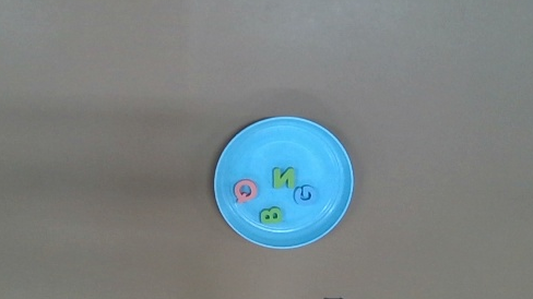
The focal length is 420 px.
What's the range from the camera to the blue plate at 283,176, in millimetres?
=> Roughly 619 millimetres.
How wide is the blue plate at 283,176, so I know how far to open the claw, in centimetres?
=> Just about 19.8 centimetres.
